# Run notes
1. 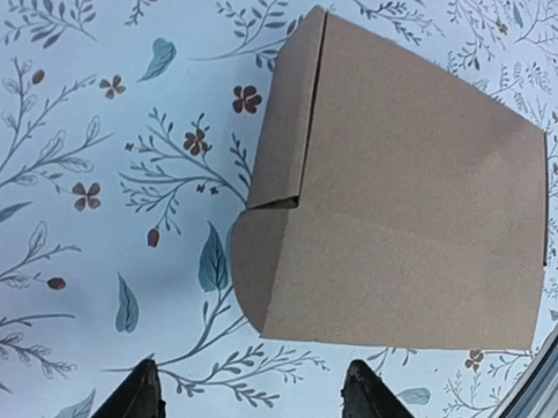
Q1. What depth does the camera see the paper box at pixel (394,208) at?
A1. 162 millimeters

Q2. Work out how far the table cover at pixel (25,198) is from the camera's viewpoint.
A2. 151 millimeters

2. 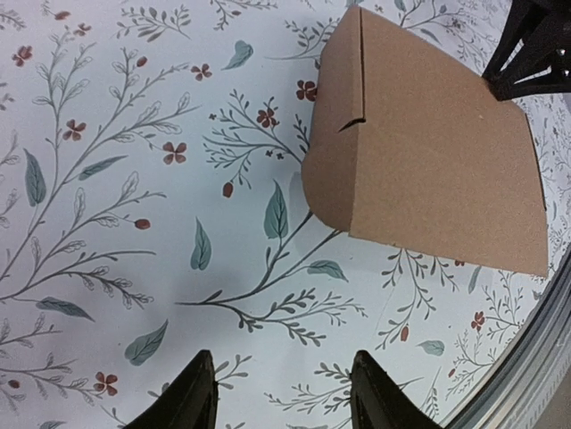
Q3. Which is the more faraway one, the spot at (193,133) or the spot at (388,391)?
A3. the spot at (193,133)

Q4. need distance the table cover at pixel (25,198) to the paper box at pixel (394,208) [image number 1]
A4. 162 millimeters

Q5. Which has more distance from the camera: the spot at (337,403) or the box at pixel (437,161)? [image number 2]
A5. the spot at (337,403)

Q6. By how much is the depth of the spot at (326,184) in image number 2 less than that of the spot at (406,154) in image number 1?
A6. 24 millimeters

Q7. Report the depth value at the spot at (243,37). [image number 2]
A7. 180 millimeters

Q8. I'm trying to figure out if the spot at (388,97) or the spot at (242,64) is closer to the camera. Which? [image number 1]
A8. the spot at (388,97)

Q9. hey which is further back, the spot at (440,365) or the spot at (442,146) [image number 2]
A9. the spot at (440,365)

